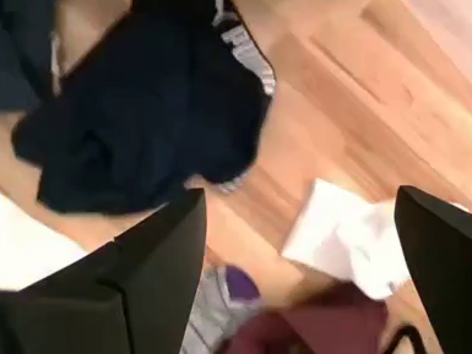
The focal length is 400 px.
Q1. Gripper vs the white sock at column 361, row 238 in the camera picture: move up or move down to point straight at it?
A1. down

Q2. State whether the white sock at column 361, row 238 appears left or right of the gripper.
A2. right

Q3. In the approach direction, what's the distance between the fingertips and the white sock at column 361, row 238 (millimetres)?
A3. 216 millimetres

